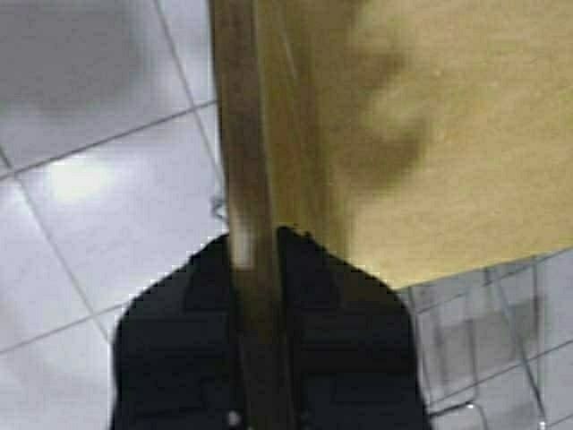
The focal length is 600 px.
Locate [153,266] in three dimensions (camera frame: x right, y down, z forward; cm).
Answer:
(-20.6, 5.6, 93.5)

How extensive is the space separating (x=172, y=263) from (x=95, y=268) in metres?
0.116

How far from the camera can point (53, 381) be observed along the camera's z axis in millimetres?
994

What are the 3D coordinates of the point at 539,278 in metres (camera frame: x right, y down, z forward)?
(0.498, 0.092, 1.159)

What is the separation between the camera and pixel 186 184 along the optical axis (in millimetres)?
886

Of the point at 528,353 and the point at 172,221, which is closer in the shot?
the point at 172,221

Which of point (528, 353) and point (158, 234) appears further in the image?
point (528, 353)

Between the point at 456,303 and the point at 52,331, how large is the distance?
2.361ft

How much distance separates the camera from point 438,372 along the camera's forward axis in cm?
119.8

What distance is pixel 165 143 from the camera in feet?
2.787

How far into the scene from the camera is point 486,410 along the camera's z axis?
1.289 m

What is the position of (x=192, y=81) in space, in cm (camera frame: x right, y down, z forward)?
(-12.6, -20.6, 81.9)

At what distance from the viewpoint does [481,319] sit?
3.819 ft

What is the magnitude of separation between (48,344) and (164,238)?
0.262 m

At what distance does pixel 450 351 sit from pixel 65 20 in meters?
0.901

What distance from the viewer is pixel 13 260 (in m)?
0.876

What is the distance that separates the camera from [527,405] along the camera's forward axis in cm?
132.3

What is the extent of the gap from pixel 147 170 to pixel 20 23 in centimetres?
24.7

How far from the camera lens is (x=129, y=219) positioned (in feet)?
2.918

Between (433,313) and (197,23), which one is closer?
(197,23)

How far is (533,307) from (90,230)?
33.72 inches
